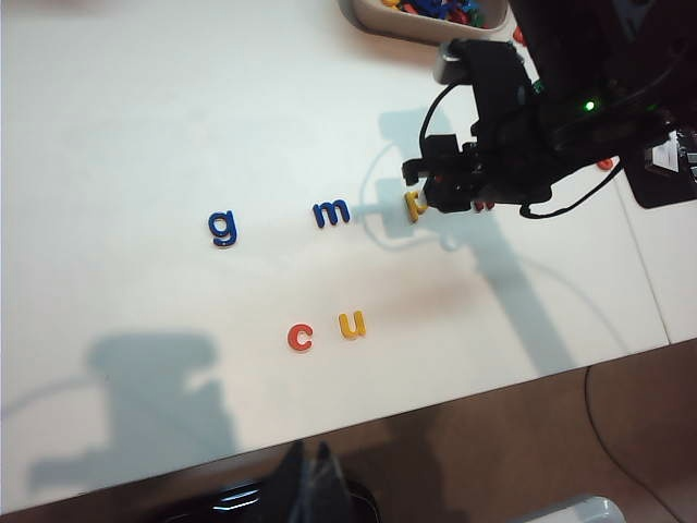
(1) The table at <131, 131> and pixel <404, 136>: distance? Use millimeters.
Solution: 271 millimeters.
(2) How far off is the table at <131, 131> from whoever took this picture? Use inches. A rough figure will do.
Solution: 18 inches.
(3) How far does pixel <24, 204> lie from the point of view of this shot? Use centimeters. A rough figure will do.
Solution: 42 centimeters.
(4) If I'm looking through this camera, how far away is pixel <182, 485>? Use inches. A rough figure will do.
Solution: 40 inches.
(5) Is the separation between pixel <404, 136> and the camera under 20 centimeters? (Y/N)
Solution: N.
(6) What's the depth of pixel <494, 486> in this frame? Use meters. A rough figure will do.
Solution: 1.20 meters.
